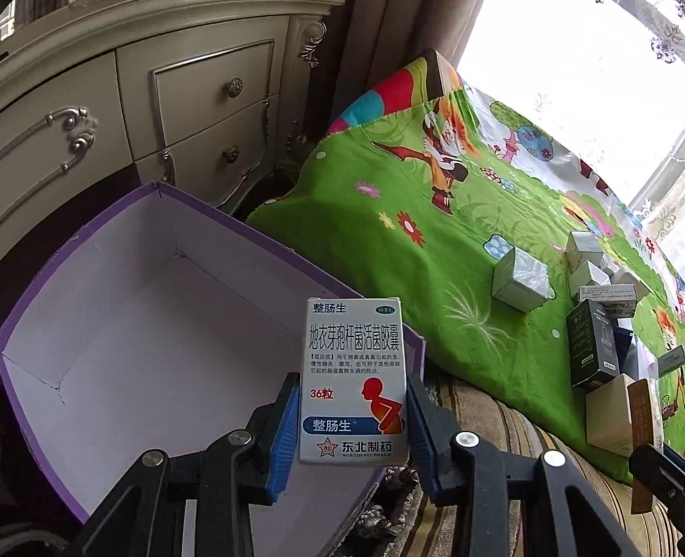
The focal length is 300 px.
How far into the scene is pixel (333, 174), counting from the camera in centimeters? Leave out the unit.
25.4
From the camera, how far is the medicine box at (351, 379) in centimeters? Leave out the unit.
10.7
Please tell me the depth of the purple bin at (110, 325) as seen from the camera. (in centimeters) Leave out the unit.
26.6
